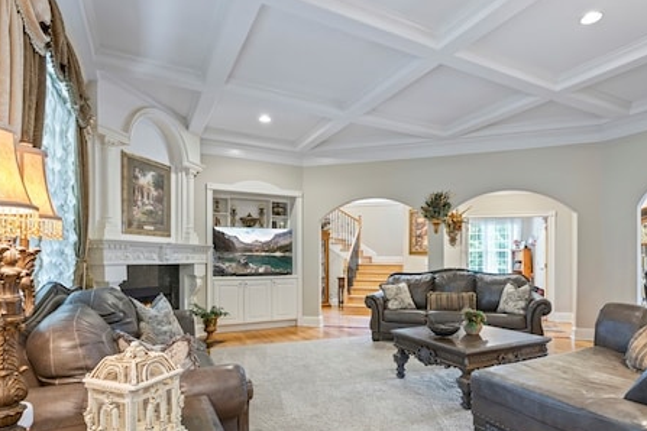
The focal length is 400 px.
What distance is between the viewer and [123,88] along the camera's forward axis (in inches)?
176

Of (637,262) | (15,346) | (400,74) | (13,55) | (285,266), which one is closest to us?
(15,346)

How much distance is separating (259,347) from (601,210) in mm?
5107

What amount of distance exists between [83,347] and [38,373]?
0.21 m

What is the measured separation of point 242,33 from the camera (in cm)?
335

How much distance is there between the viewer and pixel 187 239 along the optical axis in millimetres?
5767

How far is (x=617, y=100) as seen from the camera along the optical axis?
15.8ft

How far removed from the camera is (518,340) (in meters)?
3.42

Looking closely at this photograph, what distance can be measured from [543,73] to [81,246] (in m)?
4.72

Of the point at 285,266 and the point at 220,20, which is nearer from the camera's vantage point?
the point at 220,20

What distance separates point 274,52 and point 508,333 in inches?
137

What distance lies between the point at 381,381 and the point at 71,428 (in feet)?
9.59

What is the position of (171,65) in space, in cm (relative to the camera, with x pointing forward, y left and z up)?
(408, 146, 143)

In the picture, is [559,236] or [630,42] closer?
[630,42]

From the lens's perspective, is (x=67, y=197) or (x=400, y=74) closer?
(x=67, y=197)

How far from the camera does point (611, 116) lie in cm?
514

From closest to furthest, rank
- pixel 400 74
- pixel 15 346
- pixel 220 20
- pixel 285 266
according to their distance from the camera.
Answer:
pixel 15 346, pixel 220 20, pixel 400 74, pixel 285 266

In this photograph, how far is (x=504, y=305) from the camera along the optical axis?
5153 mm

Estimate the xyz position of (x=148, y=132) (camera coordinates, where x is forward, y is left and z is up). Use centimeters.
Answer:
(512, 214, 100)

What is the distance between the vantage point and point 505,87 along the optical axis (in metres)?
4.50

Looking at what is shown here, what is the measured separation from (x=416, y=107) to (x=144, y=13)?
10.5 ft

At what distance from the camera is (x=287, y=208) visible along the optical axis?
7292 mm

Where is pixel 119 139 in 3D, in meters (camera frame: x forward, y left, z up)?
(4.38, 2.14, 0.78)
